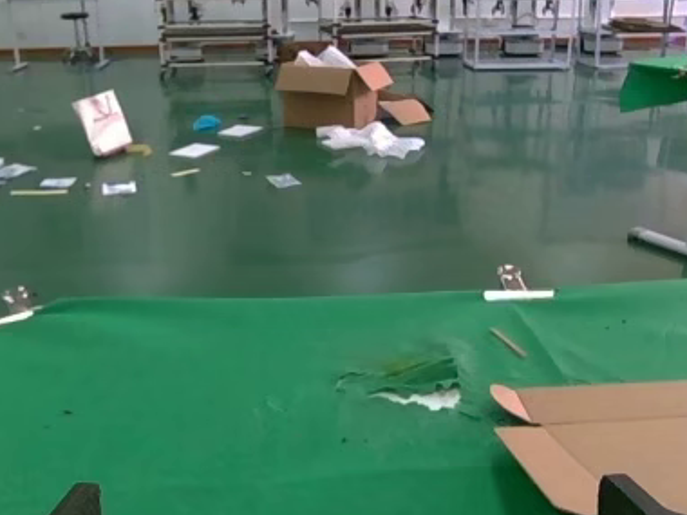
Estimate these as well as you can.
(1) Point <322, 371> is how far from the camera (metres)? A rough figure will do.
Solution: roughly 0.6 metres
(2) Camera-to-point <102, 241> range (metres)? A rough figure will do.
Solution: roughly 3.0 metres
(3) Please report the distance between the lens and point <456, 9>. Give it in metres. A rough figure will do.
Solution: roughly 7.1 metres
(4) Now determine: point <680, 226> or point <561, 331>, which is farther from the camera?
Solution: point <680, 226>
